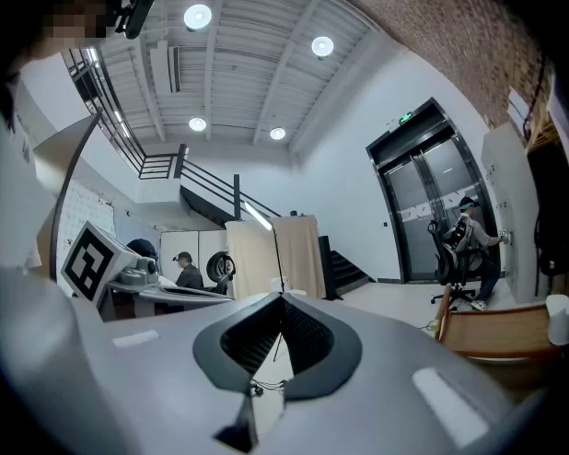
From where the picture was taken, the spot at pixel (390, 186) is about 265 centimeters away.
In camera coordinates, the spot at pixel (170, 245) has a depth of 321 centimeters.
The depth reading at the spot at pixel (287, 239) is 278 centimeters.
